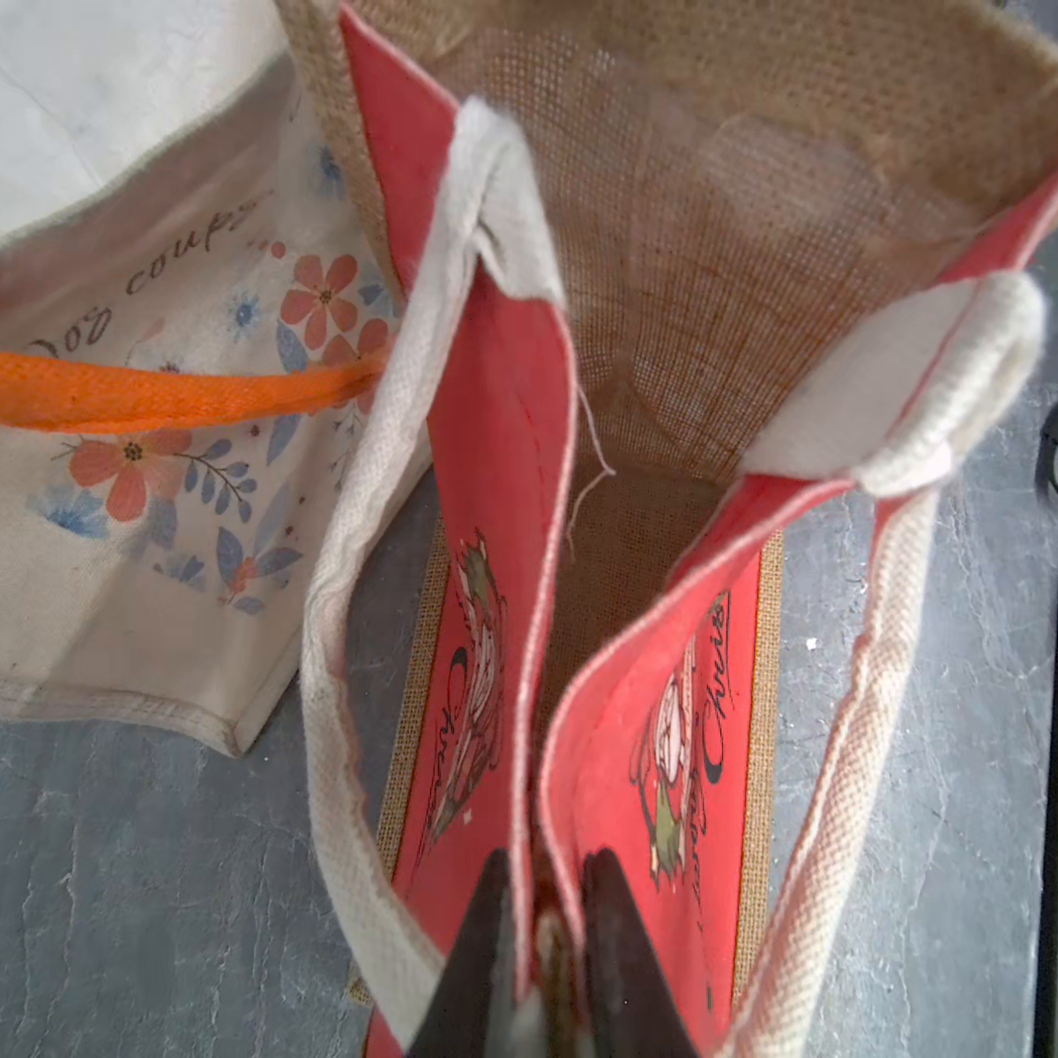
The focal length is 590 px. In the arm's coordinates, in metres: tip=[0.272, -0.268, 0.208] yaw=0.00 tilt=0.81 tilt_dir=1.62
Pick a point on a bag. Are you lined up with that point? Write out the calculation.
Bag: at (739, 328)
Spot straight below the gripper: (554, 869)
Offset right in the image ≈ 0.055 m
Offset up in the image ≈ 0.134 m
Image right, in the arm's axes = (cos(yaw), sin(yaw)) = (cos(0.00), sin(0.00)) = (1.000, 0.000)
Image up, in the arm's axes = (-sin(yaw), cos(yaw)) = (0.000, 1.000)
Move = offset right · image right + offset up · image up = 0.055 · (1.000, 0.000) + 0.134 · (0.000, 1.000) = (0.055, 0.134) m
New position = tip + move = (0.272, -0.268) + (0.055, 0.134) = (0.327, -0.134) m
Length of the move = √(0.055² + 0.134²) = 0.145 m
Lined up (within 0.02 m)? 0.145 ≥ 0.02, so no
